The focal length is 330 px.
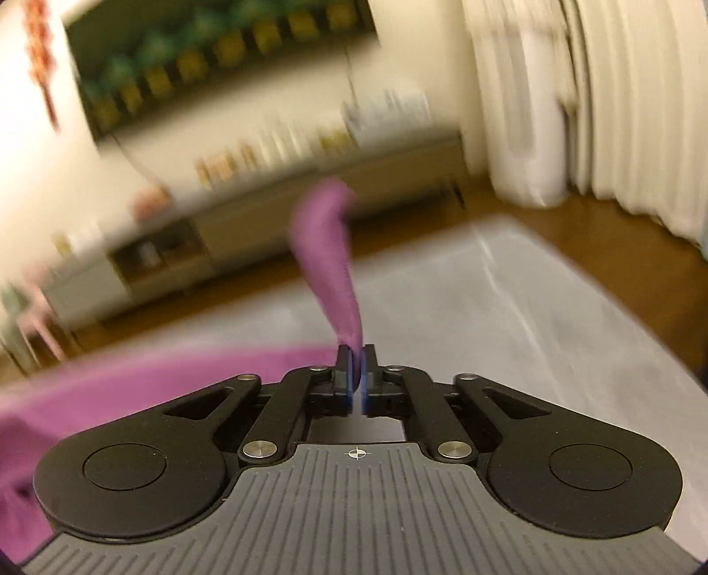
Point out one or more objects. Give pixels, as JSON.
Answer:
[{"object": "purple garment", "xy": [328, 261]}]

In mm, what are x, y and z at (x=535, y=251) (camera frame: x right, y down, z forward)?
(223, -40, 383)

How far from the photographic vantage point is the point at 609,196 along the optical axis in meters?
1.222

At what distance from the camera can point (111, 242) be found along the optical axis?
1.238 m

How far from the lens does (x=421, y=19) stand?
1.190 m

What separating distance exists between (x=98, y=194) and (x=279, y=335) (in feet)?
5.431

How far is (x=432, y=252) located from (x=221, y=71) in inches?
49.99

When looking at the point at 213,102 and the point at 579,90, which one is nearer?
the point at 579,90

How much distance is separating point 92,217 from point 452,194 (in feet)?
6.197

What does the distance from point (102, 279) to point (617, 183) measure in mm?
2394

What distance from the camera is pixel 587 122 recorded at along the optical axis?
3.587 ft

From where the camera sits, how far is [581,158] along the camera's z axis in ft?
3.973

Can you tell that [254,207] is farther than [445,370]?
Yes

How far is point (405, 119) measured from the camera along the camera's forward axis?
1.357 meters

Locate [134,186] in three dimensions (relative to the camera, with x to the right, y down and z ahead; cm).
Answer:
(-114.1, -47.9, 132.4)

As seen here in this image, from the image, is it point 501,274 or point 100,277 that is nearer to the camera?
point 501,274

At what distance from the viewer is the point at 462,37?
1.260 m

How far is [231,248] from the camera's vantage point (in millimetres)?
1235
